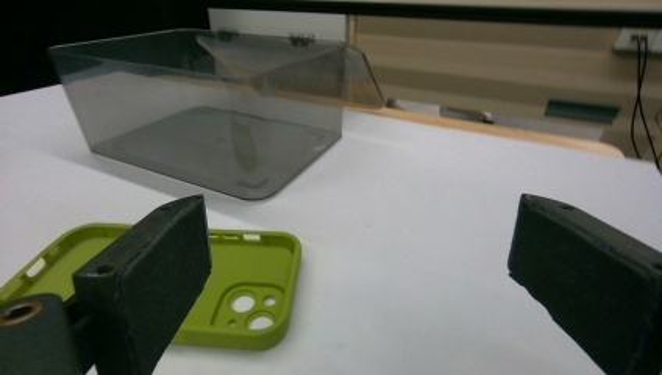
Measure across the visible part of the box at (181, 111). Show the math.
Real size ≈ 25.3 cm
Endpoints: (72, 105), (340, 121)
Size in the image = √((340 - 72)² + (121 - 105)²) = 268 px
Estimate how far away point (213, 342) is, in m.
0.161
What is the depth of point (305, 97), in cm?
27.9
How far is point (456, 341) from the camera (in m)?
0.167
